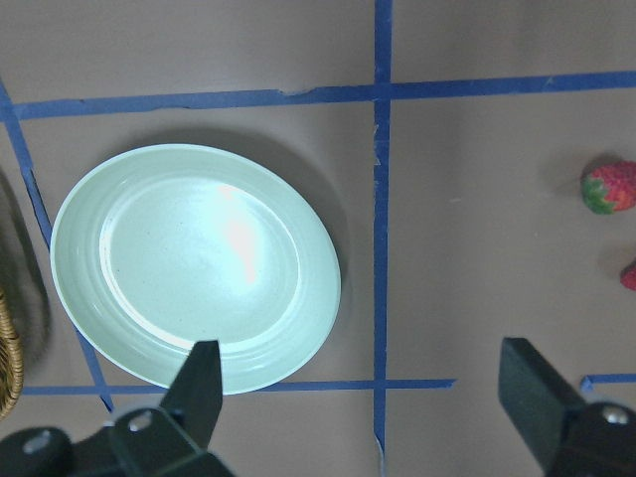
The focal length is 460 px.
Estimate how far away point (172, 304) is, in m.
0.347
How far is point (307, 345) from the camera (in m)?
0.341
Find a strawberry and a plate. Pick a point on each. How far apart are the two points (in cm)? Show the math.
Strawberry: pixel (608, 186), depth ≈ 28.1 cm
Plate: pixel (184, 243), depth ≈ 32.5 cm
Offset in the image plane ≈ 27.3 cm
Depth offset = 32.5 - 28.1 = 4.4 cm
Total distance = sqrt(offset in the image plane^2 + depth offset^2) = sqrt(27.3^2 + 4.4^2) = 27.7 cm
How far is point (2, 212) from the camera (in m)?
0.325
